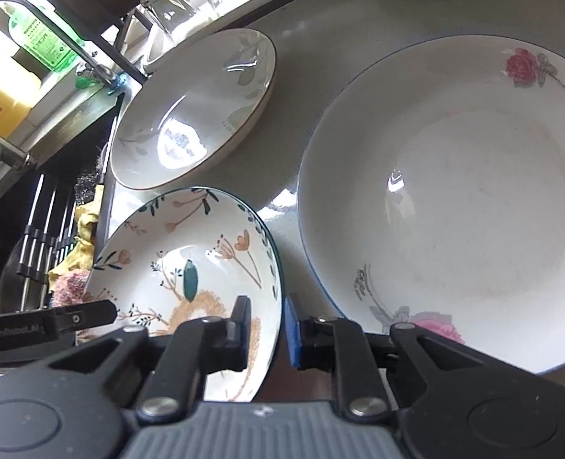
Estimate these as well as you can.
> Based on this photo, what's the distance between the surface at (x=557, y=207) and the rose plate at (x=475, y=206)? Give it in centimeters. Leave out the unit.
5.3
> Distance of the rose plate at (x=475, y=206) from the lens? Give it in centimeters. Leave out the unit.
18.6
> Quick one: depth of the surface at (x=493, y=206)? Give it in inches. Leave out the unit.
7.1
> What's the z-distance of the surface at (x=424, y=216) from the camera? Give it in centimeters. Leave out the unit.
19.8
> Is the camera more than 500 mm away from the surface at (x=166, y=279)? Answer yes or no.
No
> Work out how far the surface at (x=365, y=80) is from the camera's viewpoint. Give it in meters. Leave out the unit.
0.223
